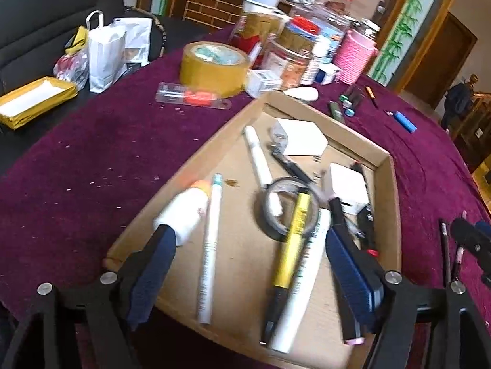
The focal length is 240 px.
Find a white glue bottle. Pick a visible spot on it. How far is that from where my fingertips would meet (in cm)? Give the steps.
Where the fingertips would meet: at (250, 224), depth ≈ 13.1 cm
White glue bottle: at (183, 212), depth ≈ 17.7 cm
Forward = object depth - fingertip depth = 17.7 - 13.1 = 4.6 cm
Right of the fingertips ≈ -5.1 cm
Down from the fingertips ≈ 0.4 cm
Total distance = √(forward² + right² + down²) = √(4.6² + (-5.1)² + 0.4²) = 6.9 cm
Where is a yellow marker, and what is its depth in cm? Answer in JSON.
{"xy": [292, 240], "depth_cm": 18.6}
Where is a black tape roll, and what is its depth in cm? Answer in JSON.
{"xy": [284, 208], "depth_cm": 23.7}
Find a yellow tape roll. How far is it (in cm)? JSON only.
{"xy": [213, 67], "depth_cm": 32.1}
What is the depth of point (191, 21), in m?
1.252
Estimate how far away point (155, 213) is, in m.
0.169
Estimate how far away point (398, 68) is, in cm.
124.9
